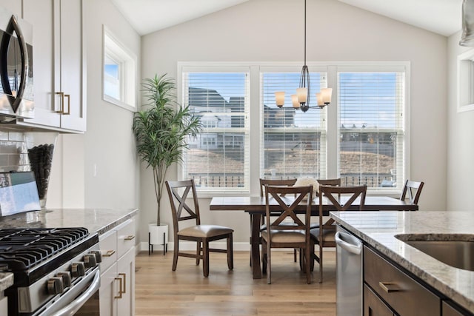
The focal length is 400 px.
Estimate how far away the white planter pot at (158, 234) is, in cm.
510.9
